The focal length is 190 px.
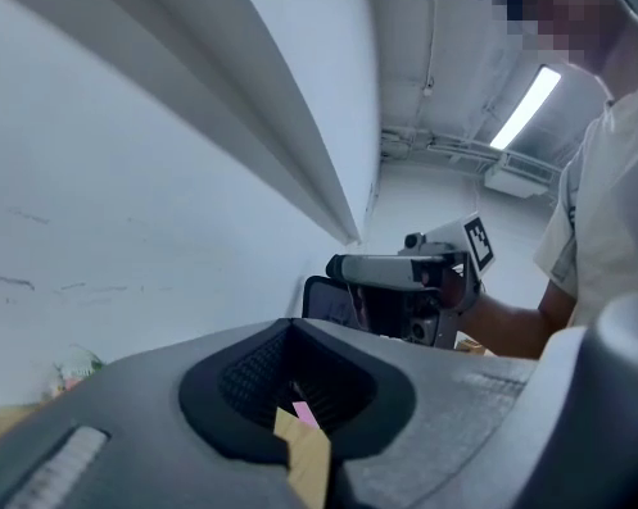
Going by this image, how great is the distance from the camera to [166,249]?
33.6 cm

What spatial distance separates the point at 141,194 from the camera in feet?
0.834

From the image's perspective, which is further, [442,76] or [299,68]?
[442,76]

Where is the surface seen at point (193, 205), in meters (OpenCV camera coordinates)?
(-0.282, -0.104, 0.371)

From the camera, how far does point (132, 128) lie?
0.194 meters

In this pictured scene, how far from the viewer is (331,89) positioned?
500 mm

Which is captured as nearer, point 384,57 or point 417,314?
point 417,314

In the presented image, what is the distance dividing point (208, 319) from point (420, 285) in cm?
55.7

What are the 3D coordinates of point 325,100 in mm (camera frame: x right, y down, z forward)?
(31, -461, 476)

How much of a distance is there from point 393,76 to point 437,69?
0.473 meters

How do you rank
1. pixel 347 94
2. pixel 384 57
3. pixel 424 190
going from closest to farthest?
pixel 347 94 → pixel 384 57 → pixel 424 190

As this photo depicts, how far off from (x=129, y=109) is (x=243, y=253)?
19.06 inches

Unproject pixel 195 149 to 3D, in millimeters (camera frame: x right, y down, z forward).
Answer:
(-264, -223, 327)

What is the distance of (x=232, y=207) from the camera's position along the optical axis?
0.491 meters

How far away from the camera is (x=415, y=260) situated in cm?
17.1

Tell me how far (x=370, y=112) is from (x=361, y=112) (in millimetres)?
444

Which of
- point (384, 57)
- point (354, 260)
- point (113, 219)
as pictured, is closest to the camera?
point (354, 260)

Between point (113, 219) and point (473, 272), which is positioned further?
point (113, 219)

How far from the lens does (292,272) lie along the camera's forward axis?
1.011m

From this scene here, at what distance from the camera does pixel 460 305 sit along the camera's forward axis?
0.576 feet

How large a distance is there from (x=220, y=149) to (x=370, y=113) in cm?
143.4

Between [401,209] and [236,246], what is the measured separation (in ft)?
10.111

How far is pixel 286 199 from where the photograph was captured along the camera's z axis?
30.41 inches
